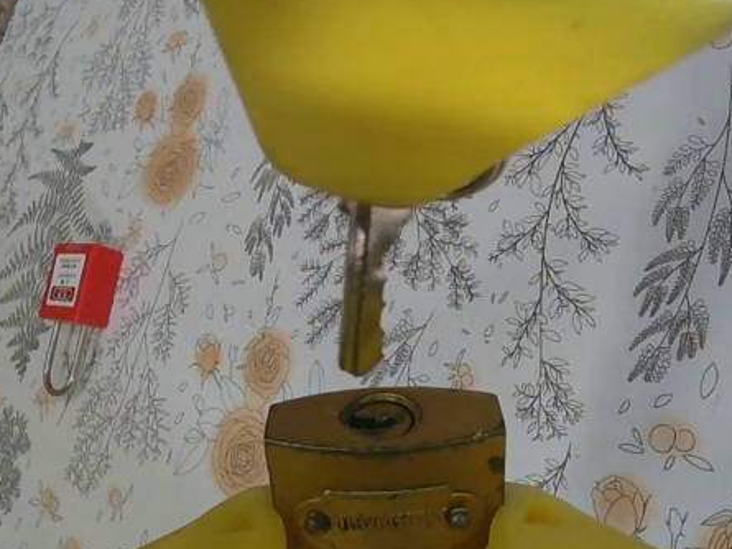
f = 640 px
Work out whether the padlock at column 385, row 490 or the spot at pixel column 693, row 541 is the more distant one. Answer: spot at pixel column 693, row 541
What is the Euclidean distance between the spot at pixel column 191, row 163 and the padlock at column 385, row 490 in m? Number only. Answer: 0.315
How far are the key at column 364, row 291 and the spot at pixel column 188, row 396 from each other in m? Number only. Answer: 0.271
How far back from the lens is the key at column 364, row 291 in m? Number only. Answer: 0.067
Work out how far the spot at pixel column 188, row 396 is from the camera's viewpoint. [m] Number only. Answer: 0.317
